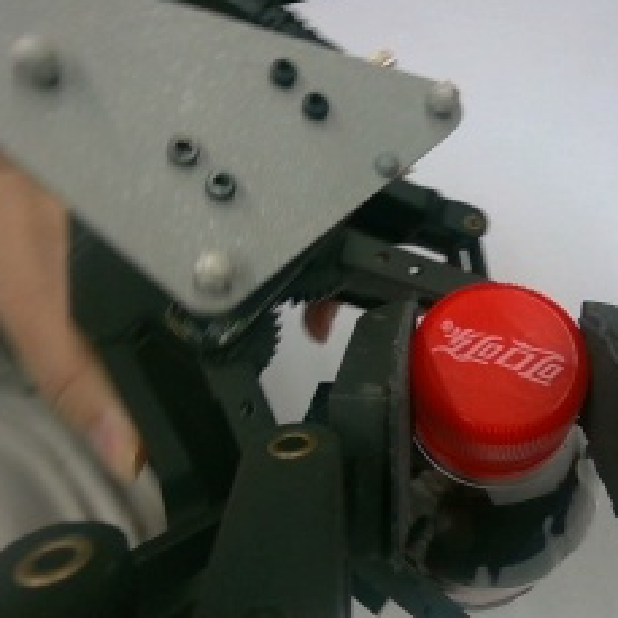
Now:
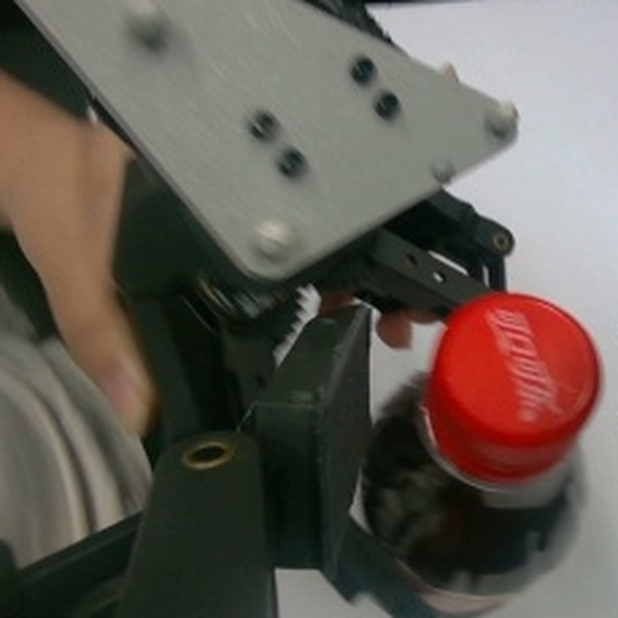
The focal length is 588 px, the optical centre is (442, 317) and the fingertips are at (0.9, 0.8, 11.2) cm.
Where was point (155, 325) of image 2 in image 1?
[125, 369]
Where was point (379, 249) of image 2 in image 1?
[347, 252]
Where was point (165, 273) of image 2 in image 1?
[126, 314]
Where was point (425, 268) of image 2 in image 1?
[399, 263]
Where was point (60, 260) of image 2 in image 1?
[22, 314]
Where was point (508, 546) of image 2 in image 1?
[523, 536]
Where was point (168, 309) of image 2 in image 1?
[135, 350]
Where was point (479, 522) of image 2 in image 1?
[486, 521]
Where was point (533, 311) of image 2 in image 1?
[506, 299]
